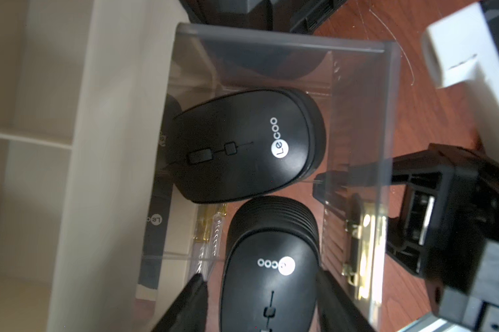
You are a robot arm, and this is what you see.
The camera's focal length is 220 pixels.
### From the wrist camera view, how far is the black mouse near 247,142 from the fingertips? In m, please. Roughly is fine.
0.06

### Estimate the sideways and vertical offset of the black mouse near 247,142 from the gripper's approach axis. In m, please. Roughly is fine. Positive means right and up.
[-0.01, 0.04]

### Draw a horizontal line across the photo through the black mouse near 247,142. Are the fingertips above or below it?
below

